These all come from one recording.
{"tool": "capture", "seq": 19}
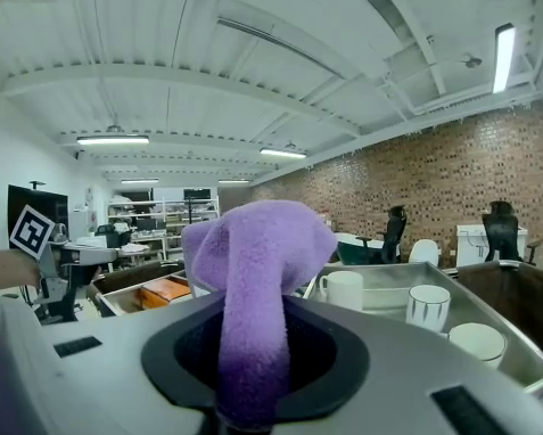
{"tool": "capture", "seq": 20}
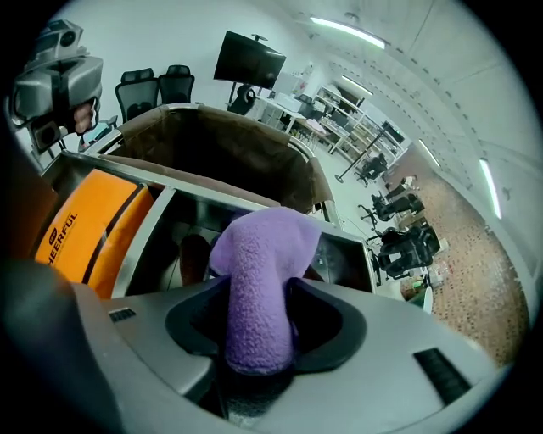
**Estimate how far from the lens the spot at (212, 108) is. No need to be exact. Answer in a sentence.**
The spot at (212, 108) lies at roughly 1 foot from the camera.

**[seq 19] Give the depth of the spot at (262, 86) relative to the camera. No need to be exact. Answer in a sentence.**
The depth of the spot at (262, 86) is 6 feet.

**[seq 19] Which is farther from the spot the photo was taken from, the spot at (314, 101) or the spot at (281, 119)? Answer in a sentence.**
Out of the spot at (314, 101) and the spot at (281, 119), the one further from the camera is the spot at (281, 119).

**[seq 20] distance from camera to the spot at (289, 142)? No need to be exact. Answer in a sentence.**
The depth of the spot at (289, 142) is 1 foot.

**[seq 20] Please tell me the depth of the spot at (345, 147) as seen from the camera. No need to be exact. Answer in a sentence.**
The photo places the spot at (345, 147) at a depth of 13 feet.

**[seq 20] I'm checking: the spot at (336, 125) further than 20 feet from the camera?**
No.

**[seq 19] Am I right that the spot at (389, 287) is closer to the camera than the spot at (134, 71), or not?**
Yes.

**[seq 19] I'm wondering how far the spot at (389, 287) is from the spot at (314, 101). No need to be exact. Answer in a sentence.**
The distance separating the spot at (314, 101) and the spot at (389, 287) is roughly 9 feet.

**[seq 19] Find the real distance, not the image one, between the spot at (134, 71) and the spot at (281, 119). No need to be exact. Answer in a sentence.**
In the real scene, the spot at (134, 71) and the spot at (281, 119) are separated by 8 feet, point to point.

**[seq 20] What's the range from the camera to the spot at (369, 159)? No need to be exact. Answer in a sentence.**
The spot at (369, 159) lies at roughly 10 feet from the camera.

